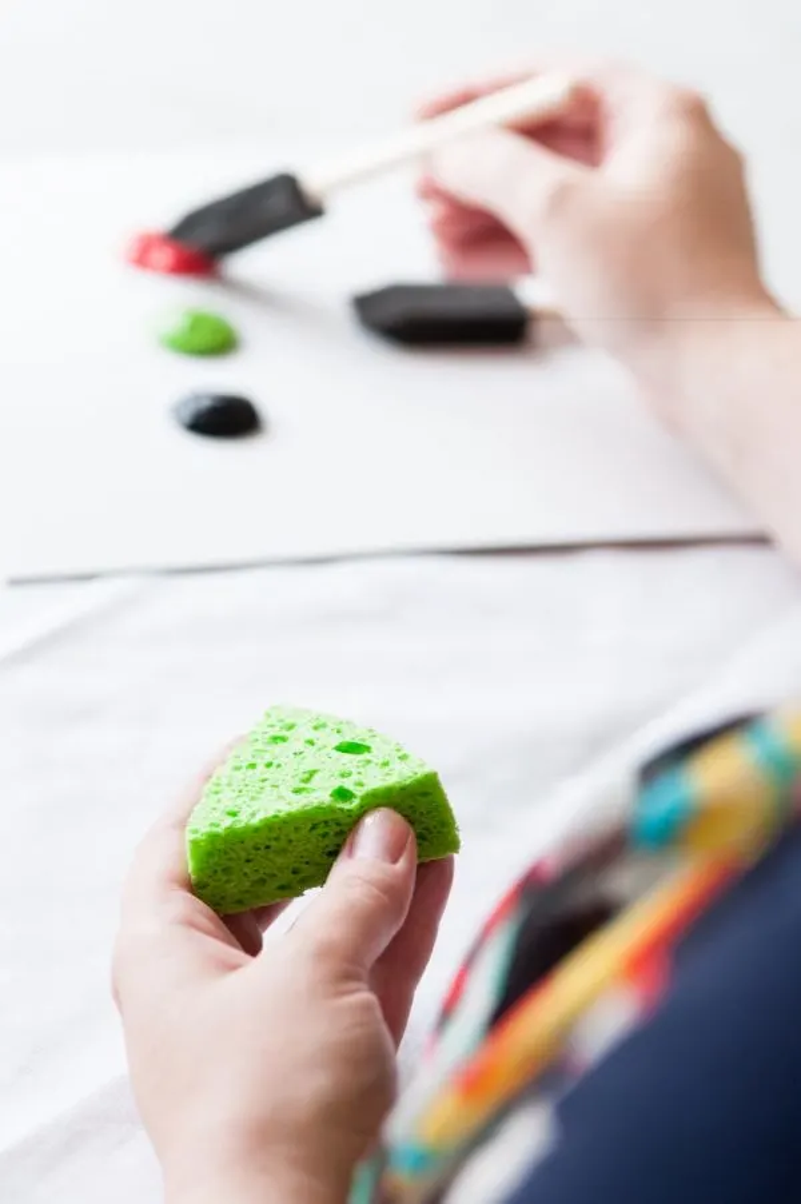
<question>The wooden brush handle at <442, 131> — how wide is it in reality? In cm, please. Digits only.</question>
<answer>0.8</answer>
<question>how long the black foam brush tip at <445, 315> is? In cm, please. Digits only.</question>
<answer>5.1</answer>
<question>So which is further, the green sponge at <305, 808> or the wooden brush handle at <442, 131>?</question>
<answer>wooden brush handle</answer>
